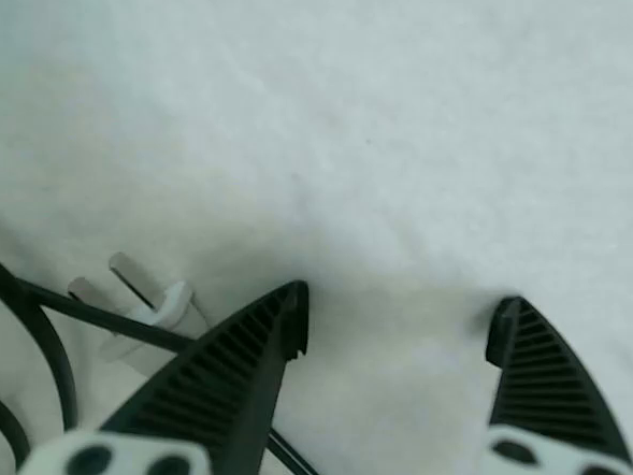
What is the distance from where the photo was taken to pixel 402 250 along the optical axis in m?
0.138

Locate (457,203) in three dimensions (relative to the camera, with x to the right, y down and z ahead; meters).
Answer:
(0.038, -0.009, 0.131)

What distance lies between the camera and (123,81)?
12.7 cm

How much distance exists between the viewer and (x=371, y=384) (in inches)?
6.25

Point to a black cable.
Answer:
(47,355)

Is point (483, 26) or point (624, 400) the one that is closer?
point (483, 26)

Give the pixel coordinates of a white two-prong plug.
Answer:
[173,308]

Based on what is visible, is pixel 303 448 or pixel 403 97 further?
pixel 303 448

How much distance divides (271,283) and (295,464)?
0.226 ft

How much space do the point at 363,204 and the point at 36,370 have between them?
126 mm

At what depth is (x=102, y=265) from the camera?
15.1 centimetres

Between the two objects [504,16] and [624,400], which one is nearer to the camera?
[504,16]

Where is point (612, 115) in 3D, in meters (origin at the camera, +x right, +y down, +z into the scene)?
(0.072, -0.030, 0.118)

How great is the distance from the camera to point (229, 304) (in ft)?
0.500

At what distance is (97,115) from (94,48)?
0.056 feet

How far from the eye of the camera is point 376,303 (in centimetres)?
14.6

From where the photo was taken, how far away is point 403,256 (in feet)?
0.457

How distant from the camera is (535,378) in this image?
0.097 metres

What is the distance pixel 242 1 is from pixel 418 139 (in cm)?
5.5
